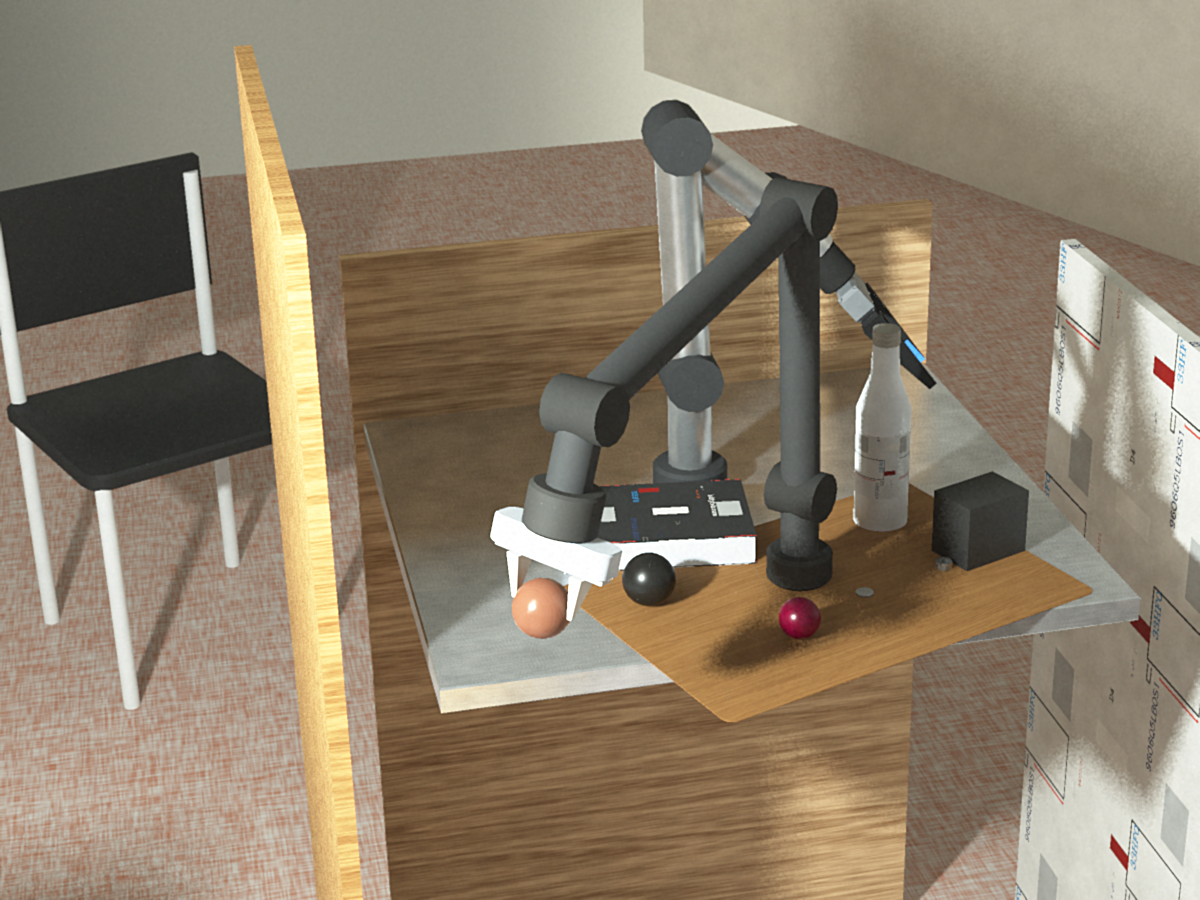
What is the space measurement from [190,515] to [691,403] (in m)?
2.320

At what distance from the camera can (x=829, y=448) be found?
2616 mm

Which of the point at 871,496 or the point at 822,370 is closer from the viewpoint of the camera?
the point at 871,496

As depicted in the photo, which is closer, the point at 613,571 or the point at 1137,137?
the point at 613,571

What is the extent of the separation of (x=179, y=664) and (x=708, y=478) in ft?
5.888

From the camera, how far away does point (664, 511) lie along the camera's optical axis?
94.43 inches

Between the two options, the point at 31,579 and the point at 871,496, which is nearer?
the point at 871,496

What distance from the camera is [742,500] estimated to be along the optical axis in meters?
2.418

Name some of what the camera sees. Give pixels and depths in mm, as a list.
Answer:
- book [681, 522]: 2373 mm
- bottle [883, 438]: 2367 mm

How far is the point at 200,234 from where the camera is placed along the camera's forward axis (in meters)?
4.036

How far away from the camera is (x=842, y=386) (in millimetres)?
2785

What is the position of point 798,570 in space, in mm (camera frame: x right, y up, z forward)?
(209, -127, 2280)

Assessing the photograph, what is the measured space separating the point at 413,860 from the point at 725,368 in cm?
82.8

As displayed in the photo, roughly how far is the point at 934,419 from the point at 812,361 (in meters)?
0.534

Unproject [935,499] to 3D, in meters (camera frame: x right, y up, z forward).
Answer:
(0.362, -0.053, 2.341)

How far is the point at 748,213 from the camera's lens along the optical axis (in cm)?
241.5

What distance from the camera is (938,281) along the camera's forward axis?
5682mm

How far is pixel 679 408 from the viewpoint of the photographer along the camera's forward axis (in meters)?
2.443
